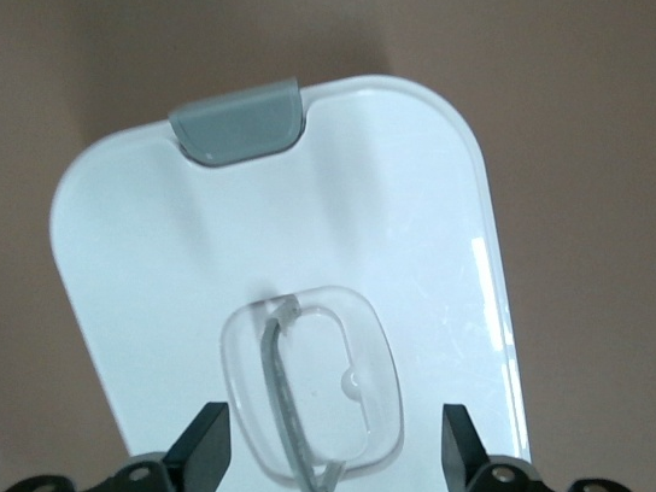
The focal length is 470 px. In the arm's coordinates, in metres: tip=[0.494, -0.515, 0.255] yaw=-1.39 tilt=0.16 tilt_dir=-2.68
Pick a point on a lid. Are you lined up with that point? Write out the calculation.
Lid: at (314, 282)
Spot straight below the gripper: (337, 328)
Gap right in the image ≈ -0.012 m
Gap up in the image ≈ 0.027 m
Image right, in the arm's axes = (cos(yaw), sin(yaw)) = (cos(-1.39), sin(-1.39)) = (0.180, -0.984)
Image up, in the arm's axes = (-sin(yaw), cos(yaw)) = (0.984, 0.180)
Move = gap right × image right + gap up × image up = -0.012 × (0.180, -0.984) + 0.027 × (0.984, 0.180) = (0.024, 0.017) m
New position = tip + move = (0.494, -0.515) + (0.024, 0.017) = (0.518, -0.498) m
Length of the move = √(0.024² + 0.017²) = 0.029 m
Lined up (within 0.02 m)? 0.029 ≥ 0.02, so no
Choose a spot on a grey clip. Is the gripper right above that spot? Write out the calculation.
Grey clip: at (241, 126)
Spot straight below the gripper: (337, 328)
Gap right in the image ≈ -0.043 m
Gap up in the image ≈ 0.111 m
Image right, in the arm's axes = (cos(yaw), sin(yaw)) = (cos(-1.39), sin(-1.39)) = (0.180, -0.984)
Image up, in the arm's axes = (-sin(yaw), cos(yaw)) = (0.984, 0.180)
Move = gap right × image right + gap up × image up = -0.043 × (0.180, -0.984) + 0.111 × (0.984, 0.180) = (0.101, 0.062) m
New position = tip + move = (0.494, -0.515) + (0.101, 0.062) = (0.595, -0.453) m
Length of the move = √(0.101² + 0.062²) = 0.119 m
Lined up (within 0.02 m)? 0.119 ≥ 0.02, so no
